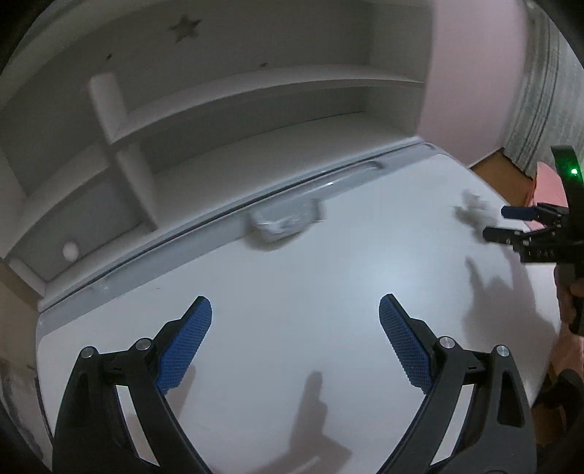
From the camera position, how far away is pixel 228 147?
0.355 metres

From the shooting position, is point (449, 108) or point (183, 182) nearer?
point (183, 182)

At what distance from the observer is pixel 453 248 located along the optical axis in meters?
0.213

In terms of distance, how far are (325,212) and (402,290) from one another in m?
0.119

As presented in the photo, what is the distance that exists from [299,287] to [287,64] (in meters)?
0.355

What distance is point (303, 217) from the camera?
0.727 feet

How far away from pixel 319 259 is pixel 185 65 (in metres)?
0.324

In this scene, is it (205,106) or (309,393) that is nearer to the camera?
(309,393)

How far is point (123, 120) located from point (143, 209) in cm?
12.4

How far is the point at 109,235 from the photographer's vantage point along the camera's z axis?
22.2cm

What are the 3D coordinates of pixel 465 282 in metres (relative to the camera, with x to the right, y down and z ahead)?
(0.185, 0.048, 0.185)

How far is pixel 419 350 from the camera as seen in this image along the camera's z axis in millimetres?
66

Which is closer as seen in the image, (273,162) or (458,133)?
(273,162)

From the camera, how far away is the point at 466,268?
195mm

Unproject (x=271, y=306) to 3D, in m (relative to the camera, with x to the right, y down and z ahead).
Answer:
(-0.018, 0.059, 0.184)

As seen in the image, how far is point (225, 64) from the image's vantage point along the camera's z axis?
0.256 metres

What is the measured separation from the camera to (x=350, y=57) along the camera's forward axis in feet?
1.094
